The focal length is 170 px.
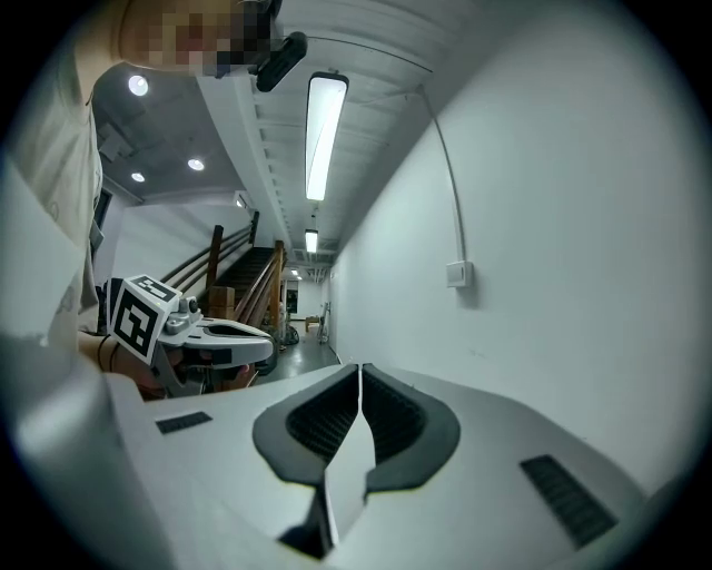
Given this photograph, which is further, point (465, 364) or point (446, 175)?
point (446, 175)

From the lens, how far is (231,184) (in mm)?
2925

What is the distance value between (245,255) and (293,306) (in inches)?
78.61

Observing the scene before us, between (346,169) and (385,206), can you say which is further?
(346,169)

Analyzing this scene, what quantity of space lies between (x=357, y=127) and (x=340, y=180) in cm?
74.6

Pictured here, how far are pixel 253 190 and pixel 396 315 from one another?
6.360 ft

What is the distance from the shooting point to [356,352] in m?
1.914

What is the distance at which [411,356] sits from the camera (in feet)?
2.762

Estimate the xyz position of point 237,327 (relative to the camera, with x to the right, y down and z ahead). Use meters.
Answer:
(-0.165, 0.061, 0.197)

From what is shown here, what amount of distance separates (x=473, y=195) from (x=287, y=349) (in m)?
4.304

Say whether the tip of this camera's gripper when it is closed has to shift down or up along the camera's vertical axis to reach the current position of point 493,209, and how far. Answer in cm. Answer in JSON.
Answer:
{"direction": "up", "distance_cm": 28.2}

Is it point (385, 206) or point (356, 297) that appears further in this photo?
point (356, 297)

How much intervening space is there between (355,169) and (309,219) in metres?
1.480

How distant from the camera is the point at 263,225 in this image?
16.211ft

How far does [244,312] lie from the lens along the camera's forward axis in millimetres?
1698

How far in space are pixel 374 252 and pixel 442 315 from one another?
980 mm

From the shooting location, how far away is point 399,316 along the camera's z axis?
998 millimetres

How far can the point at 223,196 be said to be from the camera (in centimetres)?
305.6

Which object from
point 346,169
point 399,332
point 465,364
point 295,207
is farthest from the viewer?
point 295,207

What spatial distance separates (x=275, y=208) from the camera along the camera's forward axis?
82.42 inches

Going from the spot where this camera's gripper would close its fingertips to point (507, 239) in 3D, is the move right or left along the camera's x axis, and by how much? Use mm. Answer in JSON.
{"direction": "right", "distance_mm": 432}

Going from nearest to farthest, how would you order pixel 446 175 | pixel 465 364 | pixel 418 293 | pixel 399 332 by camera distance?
1. pixel 465 364
2. pixel 446 175
3. pixel 418 293
4. pixel 399 332

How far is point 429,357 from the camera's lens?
69.2 cm

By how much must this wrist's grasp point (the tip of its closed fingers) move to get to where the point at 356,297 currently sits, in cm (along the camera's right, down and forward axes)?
(-2.2, 12.8, 194.1)

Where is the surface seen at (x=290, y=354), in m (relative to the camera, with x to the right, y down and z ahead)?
(-1.495, 1.576, 3.409)

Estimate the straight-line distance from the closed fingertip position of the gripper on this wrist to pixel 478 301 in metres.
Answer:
0.545

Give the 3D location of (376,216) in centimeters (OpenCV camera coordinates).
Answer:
(16.3, -61.2, 148.9)
